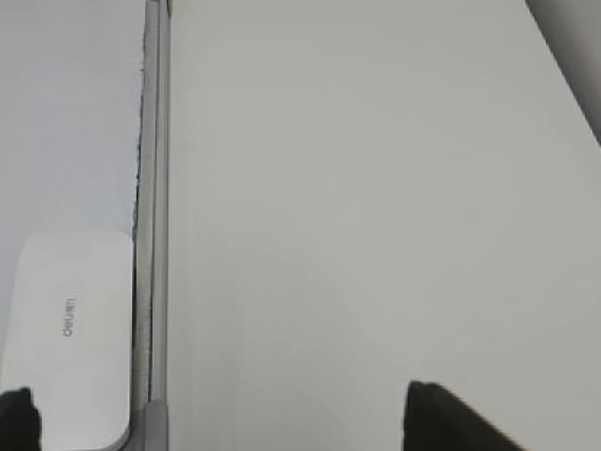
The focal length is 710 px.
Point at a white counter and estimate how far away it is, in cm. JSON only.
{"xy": [369, 225], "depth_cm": 43.6}
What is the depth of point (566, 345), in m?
0.38
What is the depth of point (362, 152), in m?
0.47
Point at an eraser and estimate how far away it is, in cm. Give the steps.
Location: (70, 338)
Edges: (6, 344), (131, 345)
Span in pixels = √((131 - 6)² + (345 - 344)²) = 125 px
Physical span ≈ 6.6 cm
Distance = focal length · physical span / span in pixels = 710 · 6.6 / 125 = 37.5 cm
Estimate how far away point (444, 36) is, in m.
0.56
